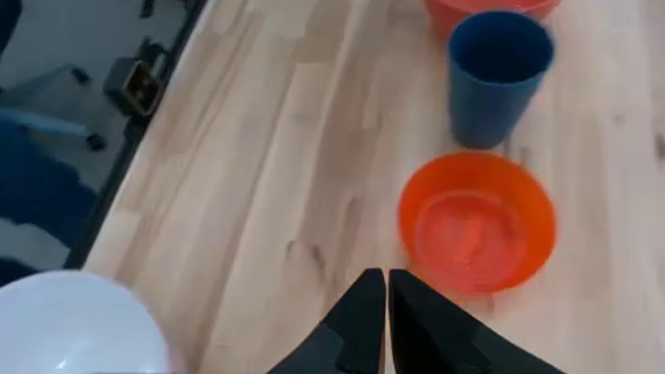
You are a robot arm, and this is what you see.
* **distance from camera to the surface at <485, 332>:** 3 inches
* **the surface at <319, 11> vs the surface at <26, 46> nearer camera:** The surface at <319, 11>
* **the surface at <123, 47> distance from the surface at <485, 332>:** 88 inches
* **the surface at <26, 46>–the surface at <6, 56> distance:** 4 inches
